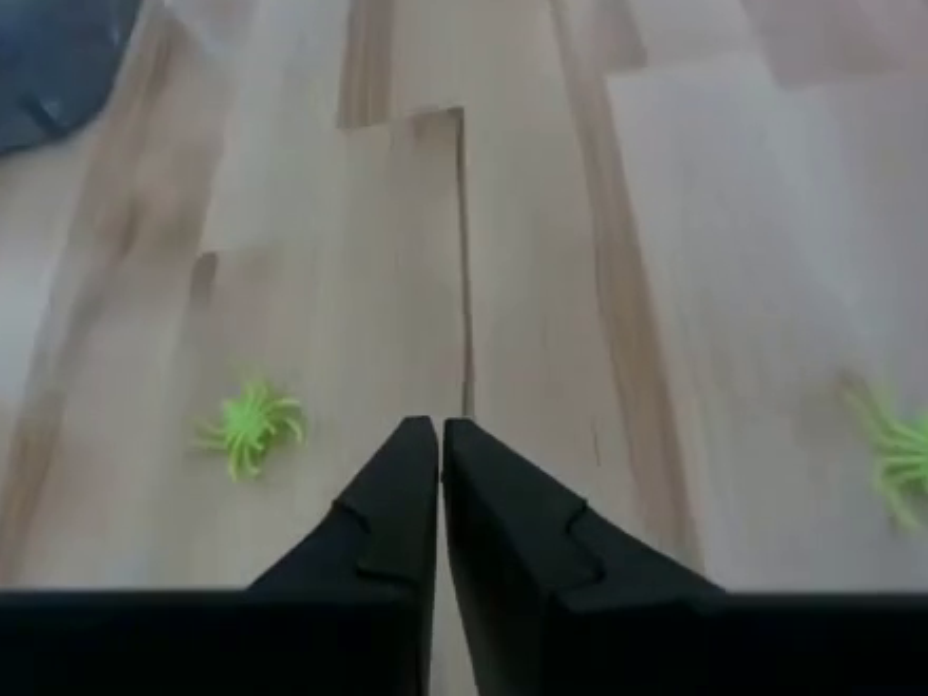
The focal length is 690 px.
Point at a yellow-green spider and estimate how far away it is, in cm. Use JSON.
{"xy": [260, 420], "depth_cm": 17.7}
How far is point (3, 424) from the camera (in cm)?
20.4
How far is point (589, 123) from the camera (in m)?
0.20
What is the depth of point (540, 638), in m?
0.06
